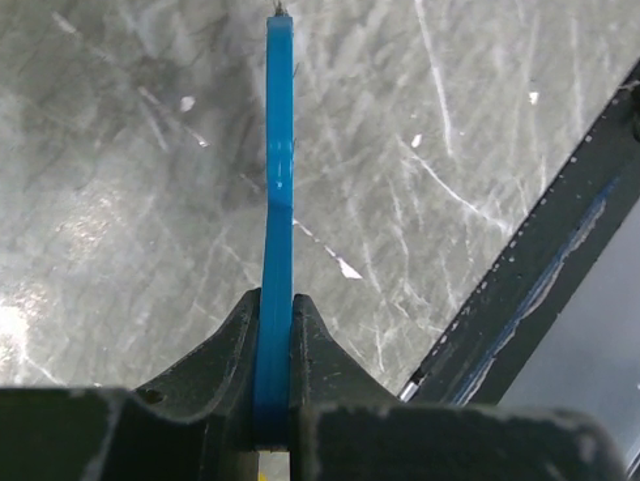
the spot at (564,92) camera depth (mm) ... 371
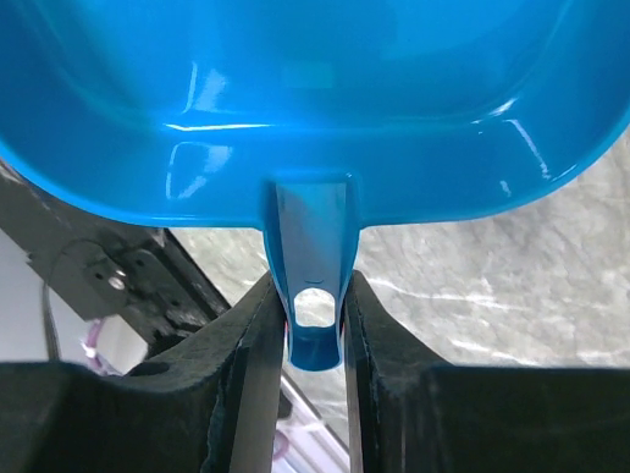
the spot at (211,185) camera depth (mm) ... 101
